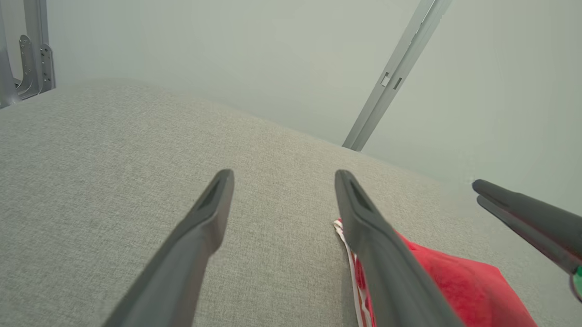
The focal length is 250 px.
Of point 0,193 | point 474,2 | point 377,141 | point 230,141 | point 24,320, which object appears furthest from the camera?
point 377,141

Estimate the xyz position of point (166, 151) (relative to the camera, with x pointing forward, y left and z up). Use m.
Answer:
(0.285, 0.144, 0.014)

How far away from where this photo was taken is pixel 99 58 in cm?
65.4

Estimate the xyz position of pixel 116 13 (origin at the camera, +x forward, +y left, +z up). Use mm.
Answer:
(592, 436, 377)

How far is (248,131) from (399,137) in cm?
49.8

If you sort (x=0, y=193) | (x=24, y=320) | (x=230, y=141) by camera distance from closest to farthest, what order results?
(x=24, y=320) < (x=0, y=193) < (x=230, y=141)

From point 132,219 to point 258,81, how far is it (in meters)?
0.535

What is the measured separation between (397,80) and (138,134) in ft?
1.952

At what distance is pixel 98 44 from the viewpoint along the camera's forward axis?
63.5 centimetres

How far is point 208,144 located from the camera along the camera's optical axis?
12.88 inches

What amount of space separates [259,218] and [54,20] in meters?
0.816

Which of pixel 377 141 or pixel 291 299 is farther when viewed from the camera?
pixel 377 141

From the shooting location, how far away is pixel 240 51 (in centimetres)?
63.0

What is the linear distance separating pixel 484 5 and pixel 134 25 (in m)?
0.814

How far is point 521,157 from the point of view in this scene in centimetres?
73.1

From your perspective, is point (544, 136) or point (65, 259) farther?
point (544, 136)

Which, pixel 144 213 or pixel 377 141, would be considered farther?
pixel 377 141

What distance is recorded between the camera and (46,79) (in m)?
0.685

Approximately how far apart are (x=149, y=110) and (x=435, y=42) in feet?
2.051

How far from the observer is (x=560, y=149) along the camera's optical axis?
2.326ft

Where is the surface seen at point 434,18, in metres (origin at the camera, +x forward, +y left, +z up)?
(0.567, -0.318, 0.321)

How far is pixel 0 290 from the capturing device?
0.135m

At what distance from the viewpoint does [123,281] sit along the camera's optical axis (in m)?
0.167
